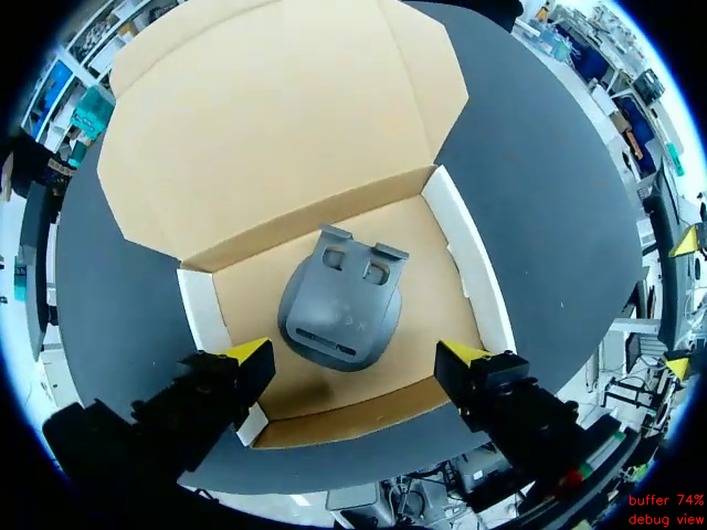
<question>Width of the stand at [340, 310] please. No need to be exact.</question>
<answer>0.08 metres</answer>
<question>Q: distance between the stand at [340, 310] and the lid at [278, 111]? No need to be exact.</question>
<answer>0.12 metres</answer>
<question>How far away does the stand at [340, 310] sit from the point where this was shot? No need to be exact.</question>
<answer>0.14 metres</answer>
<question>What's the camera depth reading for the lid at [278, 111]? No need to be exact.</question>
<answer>0.10 metres</answer>
